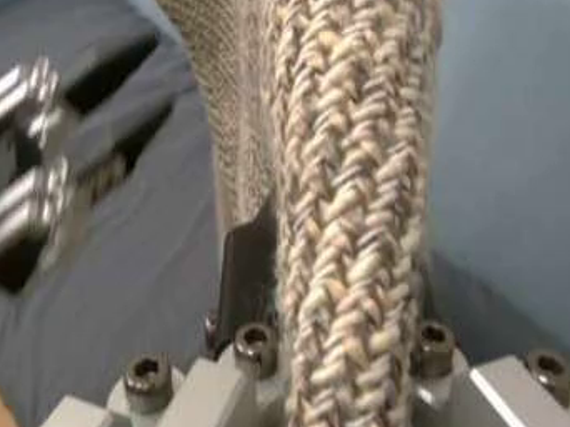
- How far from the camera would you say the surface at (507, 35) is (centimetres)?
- Somewhere near 63.2 cm.
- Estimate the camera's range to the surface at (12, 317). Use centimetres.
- 85.4 cm, roughly.
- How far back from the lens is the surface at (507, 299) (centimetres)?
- The depth is 79.3 cm.
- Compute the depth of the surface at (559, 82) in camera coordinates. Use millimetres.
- It's about 607 mm away.
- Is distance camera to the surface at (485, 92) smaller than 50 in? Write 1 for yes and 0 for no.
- 1
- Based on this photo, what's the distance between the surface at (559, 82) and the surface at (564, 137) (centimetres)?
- The distance is about 4.9 cm.
